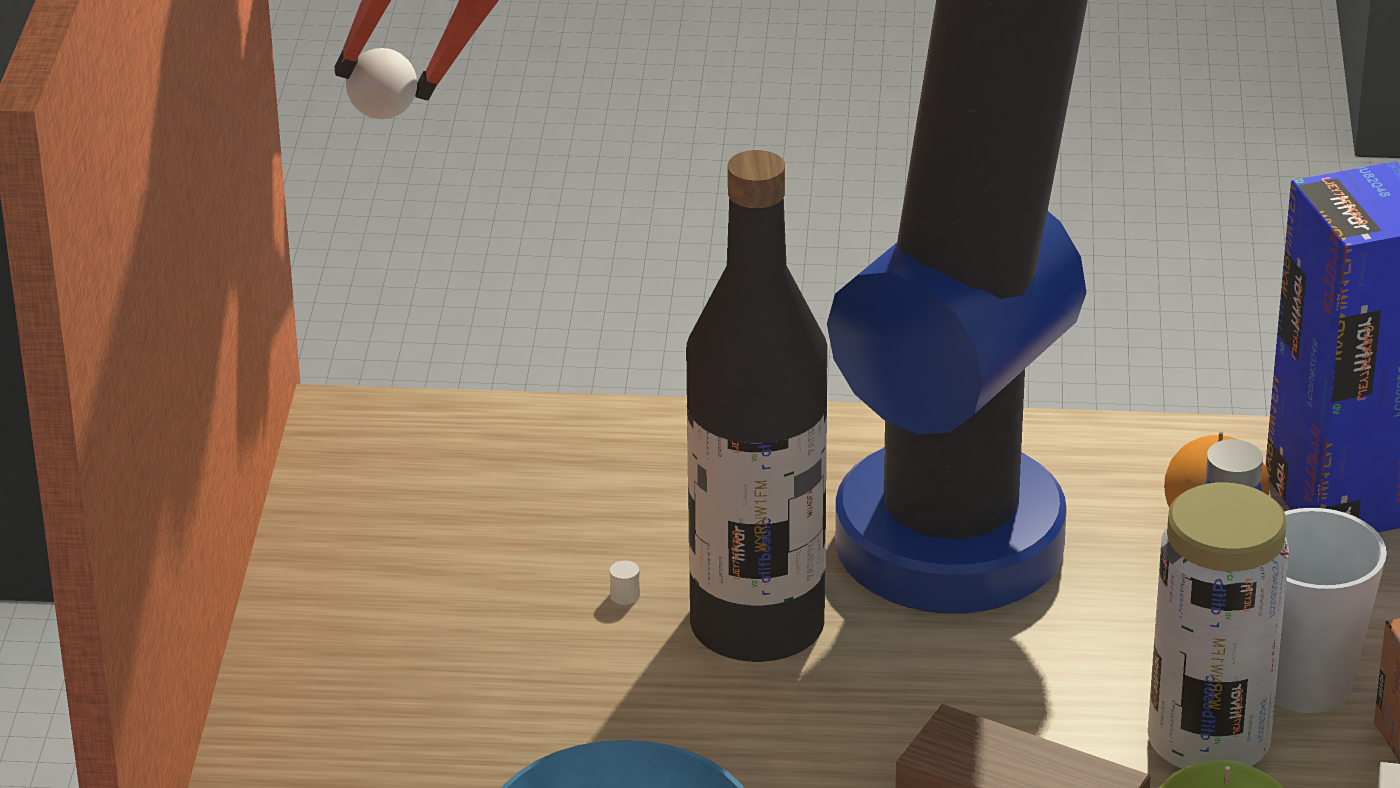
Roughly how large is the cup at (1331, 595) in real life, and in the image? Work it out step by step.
Actual size: about 10.8 cm
Opposite edges: (1326, 710), (1336, 511)
Size in pixels = sqrt((1336 - 1326)^2 + (710 - 511)^2) = 199 px
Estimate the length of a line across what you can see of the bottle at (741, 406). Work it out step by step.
Actual size: about 7.5 cm
Opposite edges: (687, 406), (826, 406)
Size in pixels = 826 - 687 = 139 px
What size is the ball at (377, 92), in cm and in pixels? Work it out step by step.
Actual size: about 4.2 cm
Opposite edges: (366, 115), (398, 53)
Size in pixels = sqrt((398 - 366)^2 + (115 - 53)^2) = 70 px
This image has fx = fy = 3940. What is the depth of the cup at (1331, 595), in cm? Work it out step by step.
Distance = focal length * actual size / size in pixels = 3940 * 10.8 / 199 = 213.8 cm
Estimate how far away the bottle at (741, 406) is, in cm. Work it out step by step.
Distance = focal length * actual size / size in pixels = 3940 * 7.5 / 139 = 212.6 cm
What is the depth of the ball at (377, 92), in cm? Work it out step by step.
Distance = focal length * actual size / size in pixels = 3940 * 4.2 / 70 = 236.4 cm
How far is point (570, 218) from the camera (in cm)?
378.9
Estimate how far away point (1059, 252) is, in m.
2.170
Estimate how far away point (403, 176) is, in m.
3.854
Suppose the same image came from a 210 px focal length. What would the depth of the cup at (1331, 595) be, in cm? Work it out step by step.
Distance = focal length * actual size / size in pixels = 210 * 10.8 / 199 = 11.4 cm
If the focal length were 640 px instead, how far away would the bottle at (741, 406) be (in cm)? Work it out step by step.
Distance = focal length * actual size / size in pixels = 640 * 7.5 / 139 = 34.5 cm
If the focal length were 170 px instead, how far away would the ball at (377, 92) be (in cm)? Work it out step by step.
Distance = focal length * actual size / size in pixels = 170 * 4.2 / 70 = 10.2 cm
